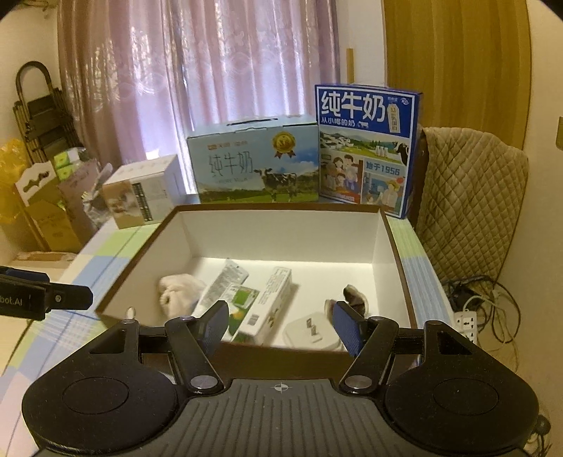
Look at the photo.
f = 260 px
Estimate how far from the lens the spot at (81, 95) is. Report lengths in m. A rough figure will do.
1.23 m

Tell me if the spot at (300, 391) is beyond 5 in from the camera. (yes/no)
no

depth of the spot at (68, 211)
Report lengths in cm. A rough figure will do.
93 cm

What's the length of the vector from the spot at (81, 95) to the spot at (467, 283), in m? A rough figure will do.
2.41 m

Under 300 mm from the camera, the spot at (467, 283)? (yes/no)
no

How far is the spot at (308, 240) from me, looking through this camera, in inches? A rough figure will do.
17 in

